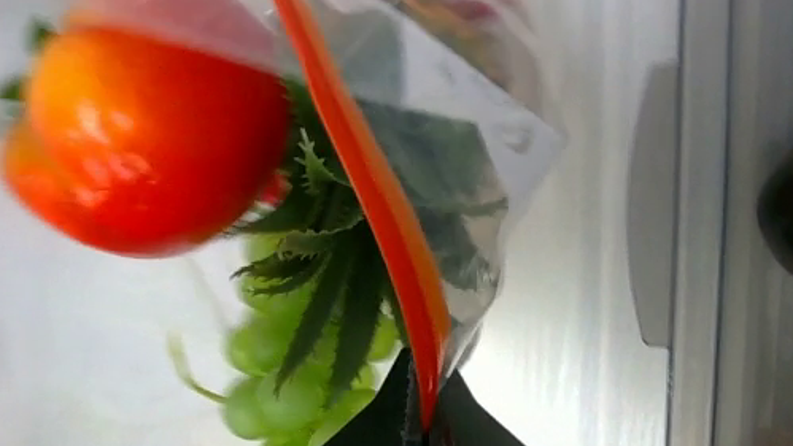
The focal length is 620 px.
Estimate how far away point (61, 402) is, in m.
0.444
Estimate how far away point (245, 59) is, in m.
0.164
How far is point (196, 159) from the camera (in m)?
0.158
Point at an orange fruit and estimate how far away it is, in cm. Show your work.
Location: (145, 145)
Edge pixels: (112, 251), (176, 46)
Apparent size = √((176 - 112)² + (251 - 46)²) = 215 px
Real size ≈ 5.6 cm
Distance from the camera = focal length × real size / apparent size = 620 × 5.6 / 215 = 16.1 cm
